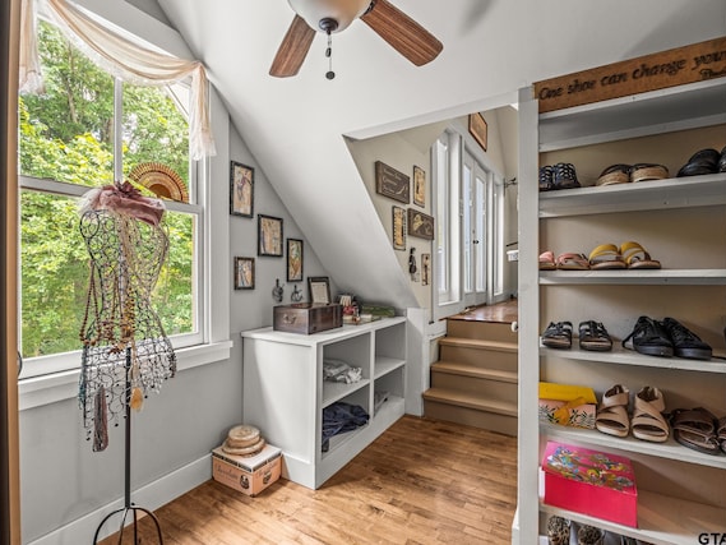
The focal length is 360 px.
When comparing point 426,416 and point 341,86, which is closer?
point 341,86

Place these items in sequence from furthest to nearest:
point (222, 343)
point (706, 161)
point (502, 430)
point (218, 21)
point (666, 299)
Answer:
point (502, 430) > point (222, 343) > point (218, 21) > point (666, 299) > point (706, 161)

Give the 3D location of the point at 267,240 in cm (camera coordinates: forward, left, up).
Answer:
(255, 69, 23)

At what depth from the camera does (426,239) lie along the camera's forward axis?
3236mm

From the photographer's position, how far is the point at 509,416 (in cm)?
275

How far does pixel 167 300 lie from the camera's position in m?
2.01

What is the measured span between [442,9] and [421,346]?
2.35 m

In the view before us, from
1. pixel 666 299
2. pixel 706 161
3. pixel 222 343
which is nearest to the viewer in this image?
pixel 706 161

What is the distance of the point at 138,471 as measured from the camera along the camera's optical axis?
180cm

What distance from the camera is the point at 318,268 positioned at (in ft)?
10.1

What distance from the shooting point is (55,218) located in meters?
1.56

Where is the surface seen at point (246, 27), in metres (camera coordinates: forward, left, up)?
(1.76, 0.58, 1.22)

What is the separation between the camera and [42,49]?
5.04 ft

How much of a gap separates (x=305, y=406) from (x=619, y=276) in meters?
1.69

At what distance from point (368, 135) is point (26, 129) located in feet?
5.39

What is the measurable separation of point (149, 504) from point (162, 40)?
2.46 metres

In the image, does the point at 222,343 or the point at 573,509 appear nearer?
the point at 573,509

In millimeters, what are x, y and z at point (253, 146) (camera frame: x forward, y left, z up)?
(2411, 753, 863)

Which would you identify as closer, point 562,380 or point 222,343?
point 562,380

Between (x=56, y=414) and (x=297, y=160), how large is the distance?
1842 mm

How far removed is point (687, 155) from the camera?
1.45m

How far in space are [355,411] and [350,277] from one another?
3.61 ft

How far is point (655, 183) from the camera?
4.06 ft
